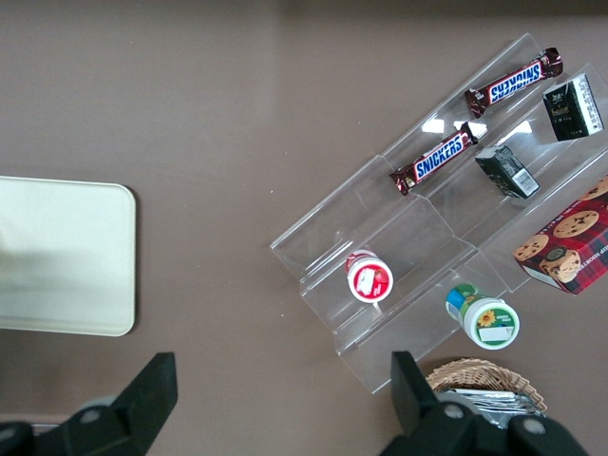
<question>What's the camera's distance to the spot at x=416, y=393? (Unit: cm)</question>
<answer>11.0 cm</answer>
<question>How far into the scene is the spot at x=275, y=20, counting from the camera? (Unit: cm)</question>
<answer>57.2 cm</answer>
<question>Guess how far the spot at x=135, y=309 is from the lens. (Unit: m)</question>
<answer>0.635 m</answer>
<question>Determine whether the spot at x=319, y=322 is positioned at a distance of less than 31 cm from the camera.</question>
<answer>No</answer>
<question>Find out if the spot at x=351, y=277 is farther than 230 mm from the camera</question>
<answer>Yes</answer>
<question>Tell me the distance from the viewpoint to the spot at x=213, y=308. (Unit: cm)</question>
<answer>63.0 cm</answer>
